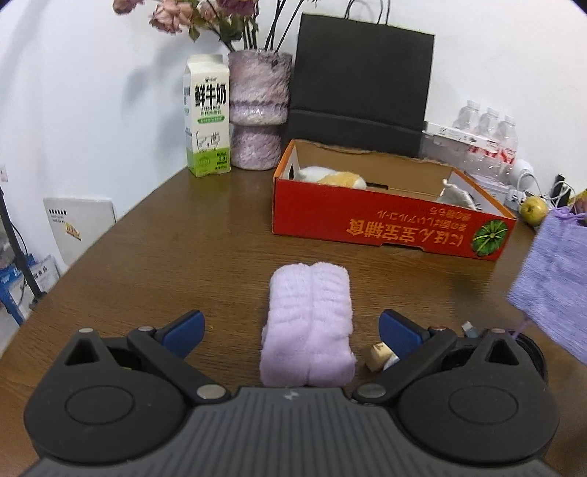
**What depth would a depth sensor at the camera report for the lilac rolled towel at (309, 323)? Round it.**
15 cm

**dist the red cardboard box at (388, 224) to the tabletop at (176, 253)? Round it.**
24 cm

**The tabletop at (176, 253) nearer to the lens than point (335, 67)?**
Yes

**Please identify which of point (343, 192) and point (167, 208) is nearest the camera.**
Point (343, 192)

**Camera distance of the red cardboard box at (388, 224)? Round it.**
30 cm

